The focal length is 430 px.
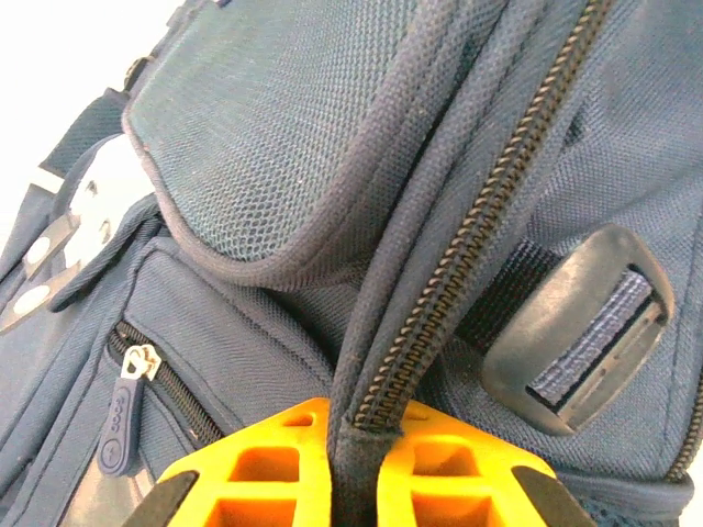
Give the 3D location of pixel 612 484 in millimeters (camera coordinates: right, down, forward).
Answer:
(59, 50, 94)

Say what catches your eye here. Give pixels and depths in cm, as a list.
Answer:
- black oval buckle (579, 329): 7.7 cm

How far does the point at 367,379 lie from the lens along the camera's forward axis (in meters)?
0.07

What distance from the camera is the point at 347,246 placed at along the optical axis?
7.6 cm

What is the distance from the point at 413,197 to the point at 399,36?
26 mm

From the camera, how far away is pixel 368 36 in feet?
0.24

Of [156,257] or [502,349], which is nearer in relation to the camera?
[502,349]

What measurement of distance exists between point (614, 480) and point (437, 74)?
94 millimetres

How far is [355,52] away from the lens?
2.96 inches

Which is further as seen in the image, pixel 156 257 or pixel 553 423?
pixel 156 257

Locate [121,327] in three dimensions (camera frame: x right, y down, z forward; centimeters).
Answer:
(-8.6, 2.6, 16.2)

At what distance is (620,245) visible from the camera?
0.250 ft

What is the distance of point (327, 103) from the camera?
0.08m

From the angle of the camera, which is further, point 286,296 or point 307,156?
point 286,296

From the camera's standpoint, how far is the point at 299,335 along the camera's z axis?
111 millimetres

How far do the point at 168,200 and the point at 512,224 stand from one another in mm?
78

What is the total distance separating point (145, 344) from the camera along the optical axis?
0.15 metres

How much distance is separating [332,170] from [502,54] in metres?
0.03
